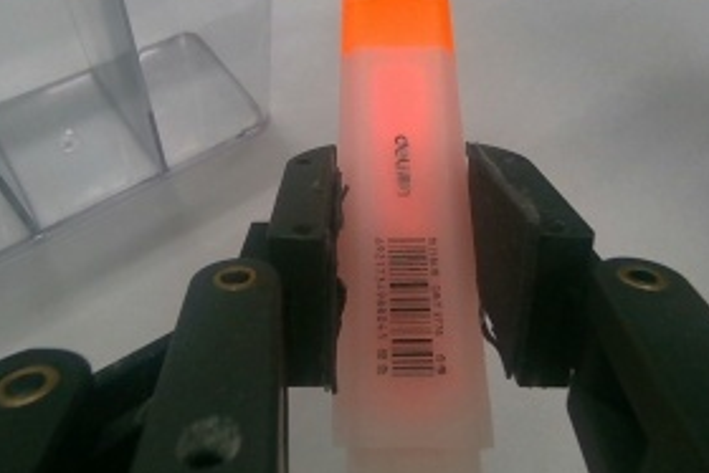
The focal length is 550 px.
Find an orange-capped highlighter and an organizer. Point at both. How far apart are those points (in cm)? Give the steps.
Orange-capped highlighter: at (411, 400), depth ≈ 7.6 cm
Organizer: at (39, 11), depth ≈ 11.2 cm
Difference in the image plane ≈ 9.7 cm
Depth difference = 11.2 − 7.6 = 3.6 cm
Distance = √(difference in the image plane² + depth difference²) = √(9.7² + 3.6²) = 10.3 cm
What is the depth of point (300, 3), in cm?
23.7
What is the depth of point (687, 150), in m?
0.212
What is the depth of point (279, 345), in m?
0.062
